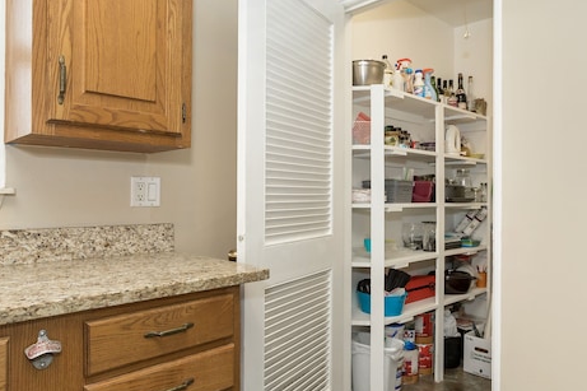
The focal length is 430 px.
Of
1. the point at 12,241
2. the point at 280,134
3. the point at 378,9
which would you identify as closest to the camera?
the point at 12,241

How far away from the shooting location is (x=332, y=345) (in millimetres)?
2141

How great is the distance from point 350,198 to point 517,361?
1.09m

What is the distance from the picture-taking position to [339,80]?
2.15 meters

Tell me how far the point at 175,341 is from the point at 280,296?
645 mm

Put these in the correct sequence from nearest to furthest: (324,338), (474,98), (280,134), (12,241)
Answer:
1. (12,241)
2. (280,134)
3. (324,338)
4. (474,98)

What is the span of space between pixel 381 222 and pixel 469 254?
1354 millimetres

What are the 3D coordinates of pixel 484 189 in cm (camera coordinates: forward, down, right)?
(349, -5, 156)

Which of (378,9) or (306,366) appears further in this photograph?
(378,9)

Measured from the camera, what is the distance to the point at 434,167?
122 inches

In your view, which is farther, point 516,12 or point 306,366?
point 306,366

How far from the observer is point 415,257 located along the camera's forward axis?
2655 millimetres

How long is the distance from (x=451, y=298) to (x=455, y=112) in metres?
1.33

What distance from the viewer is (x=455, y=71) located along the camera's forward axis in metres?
3.71

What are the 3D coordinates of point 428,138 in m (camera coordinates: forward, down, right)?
(3.41, -0.46, 1.08)

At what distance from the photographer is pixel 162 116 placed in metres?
1.48

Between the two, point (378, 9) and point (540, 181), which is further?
point (378, 9)

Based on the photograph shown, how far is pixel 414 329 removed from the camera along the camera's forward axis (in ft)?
9.25

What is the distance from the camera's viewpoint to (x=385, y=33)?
3.04 metres

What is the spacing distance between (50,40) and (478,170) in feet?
10.7

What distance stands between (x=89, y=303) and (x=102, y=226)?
28.5 inches

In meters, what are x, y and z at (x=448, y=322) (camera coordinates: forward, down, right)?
(3.08, 0.91, 1.11)

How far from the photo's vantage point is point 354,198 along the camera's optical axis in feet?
8.26
